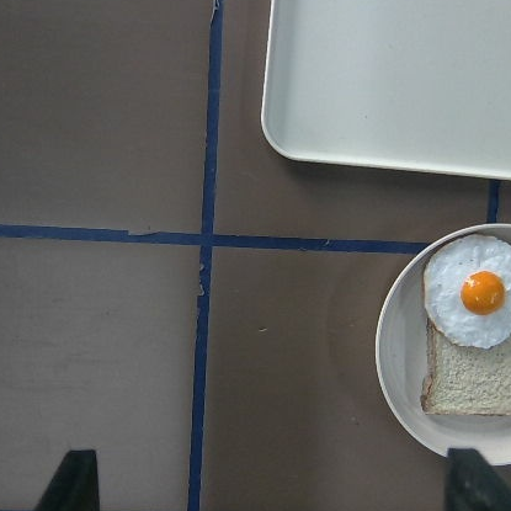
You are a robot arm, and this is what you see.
[request] To protect a centred gripper from the tray at pixel (x=442, y=67), on which side should a bumper pad go, right or left?
Options: left | right
[reply] right
[request] Taking x to grow rightward, would the offset dx = x_centre - x_object for the plate at pixel (x=507, y=441) be positive or negative?
Options: positive | negative
[reply] negative
